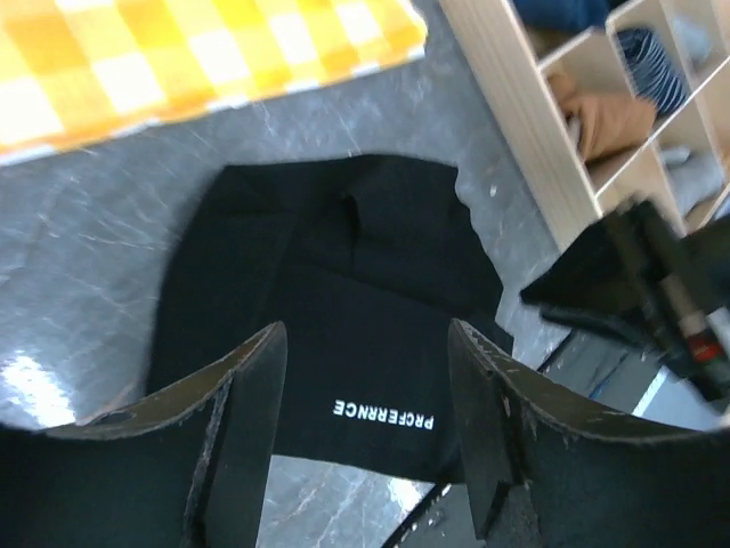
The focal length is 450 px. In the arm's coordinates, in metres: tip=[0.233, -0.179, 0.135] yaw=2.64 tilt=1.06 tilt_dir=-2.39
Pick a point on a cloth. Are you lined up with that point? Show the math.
Cloth: pixel (356, 250)
Spot straight below the gripper: (263, 326)
Gap right in the picture ≈ 0.058 m
Gap up in the picture ≈ 0.048 m
Picture right, in the arm's axes = (cos(yaw), sin(yaw)) = (cos(2.64), sin(2.64)) = (-0.877, 0.481)
Picture up, in the arm's axes = (-sin(yaw), cos(yaw)) = (-0.481, -0.877)
Move = gap right * picture right + gap up * picture up = 0.058 * (-0.877, 0.481) + 0.048 * (-0.481, -0.877) = (-0.074, -0.014) m
Target = tip + move = (0.233, -0.179) + (-0.074, -0.014) = (0.159, -0.193) m
Distance to move = sqrt((-0.074)^2 + (-0.014)^2) = 0.075 m
Lined up (within 0.02 m)? 0.075 >= 0.02, so no
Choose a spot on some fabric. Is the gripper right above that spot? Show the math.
Fabric: pixel (657, 79)
Spot straight below the gripper: (263, 326)
Gap right in the picture ≈ 0.336 m
Gap up in the picture ≈ 0.217 m
Picture right, in the arm's axes = (cos(yaw), sin(yaw)) = (cos(2.64), sin(2.64)) = (-0.877, 0.481)
Picture up, in the arm's axes = (-sin(yaw), cos(yaw)) = (-0.481, -0.877)
Move = gap right * picture right + gap up * picture up = 0.336 * (-0.877, 0.481) + 0.217 * (-0.481, -0.877) = (-0.399, -0.029) m
Target = tip + move = (0.233, -0.179) + (-0.399, -0.029) = (-0.166, -0.208) m
Distance to move = sqrt((-0.399)^2 + (-0.029)^2) = 0.400 m
Lined up (within 0.02 m)? 0.400 >= 0.02, so no
